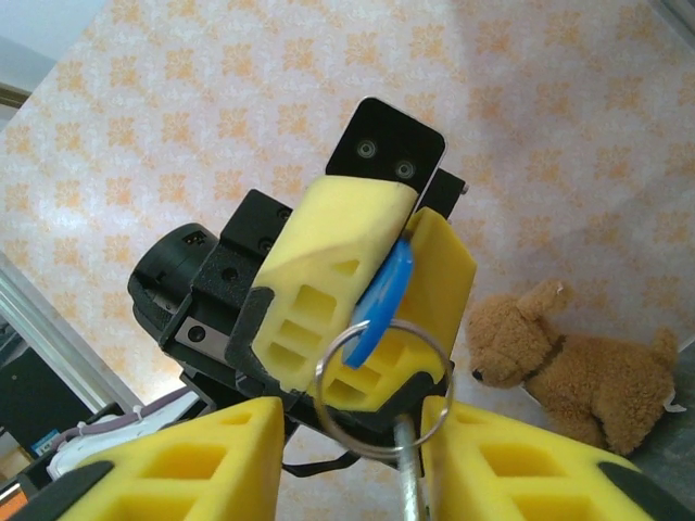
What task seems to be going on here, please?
Passing an item on a metal ring between two grippers
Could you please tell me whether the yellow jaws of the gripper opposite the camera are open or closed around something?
They are closed around a flat blue object.
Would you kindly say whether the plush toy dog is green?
No, it is brown.
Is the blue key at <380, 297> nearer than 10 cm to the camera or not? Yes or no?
yes
